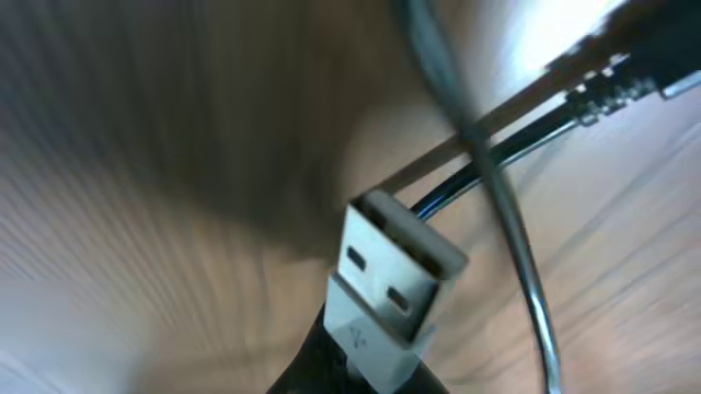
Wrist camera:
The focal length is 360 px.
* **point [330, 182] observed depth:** 8.2 cm
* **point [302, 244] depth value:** 10.1 cm
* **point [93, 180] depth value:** 8.8 cm
